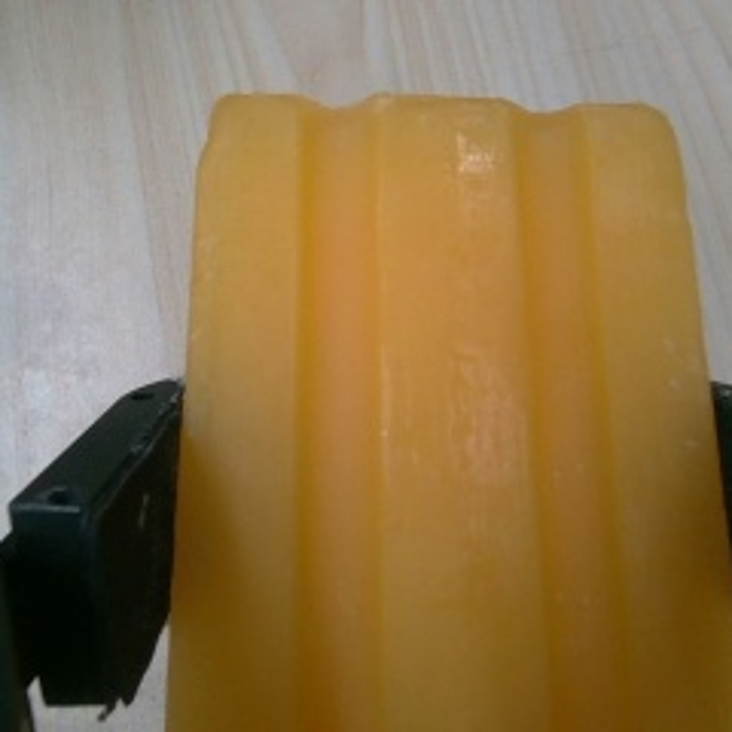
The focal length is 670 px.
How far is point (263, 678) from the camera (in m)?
0.076
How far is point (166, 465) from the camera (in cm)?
8.0
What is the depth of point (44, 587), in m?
0.066
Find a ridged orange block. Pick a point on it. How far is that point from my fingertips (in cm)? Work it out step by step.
Where the fingertips would meet: at (429, 404), depth: about 11.2 cm
Ridged orange block: at (452, 550), depth: about 7.8 cm
Ahead = object depth - fingertip depth = 7.8 - 11.2 = -3.4 cm
Right of the fingertips: about 0.0 cm
Down from the fingertips: about 1.5 cm
Total distance = sqrt(ahead^2 + right^2 + down^2) = sqrt((-3.4)^2 + 0.0^2 + 1.5^2) = 3.7 cm
